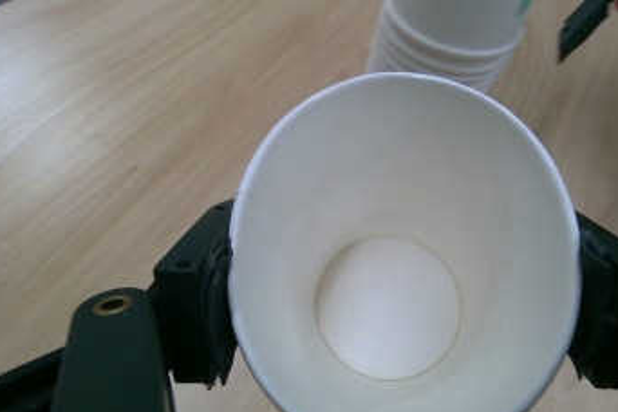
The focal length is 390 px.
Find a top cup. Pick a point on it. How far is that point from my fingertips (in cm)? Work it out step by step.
Where the fingertips would meet: pixel (381, 224), depth ≈ 11.2 cm
Top cup: pixel (476, 26), depth ≈ 17.5 cm
Ahead = object depth - fingertip depth = 17.5 - 11.2 = 6.3 cm
Right of the fingertips ≈ 4.8 cm
Down from the fingertips ≈ -8.8 cm
Distance = √(ahead² + right² + down²) = √(6.3² + 4.8² + (-8.8)²) = 11.8 cm
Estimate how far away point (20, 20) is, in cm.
29.6
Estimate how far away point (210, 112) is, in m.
0.276
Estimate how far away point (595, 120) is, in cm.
34.1
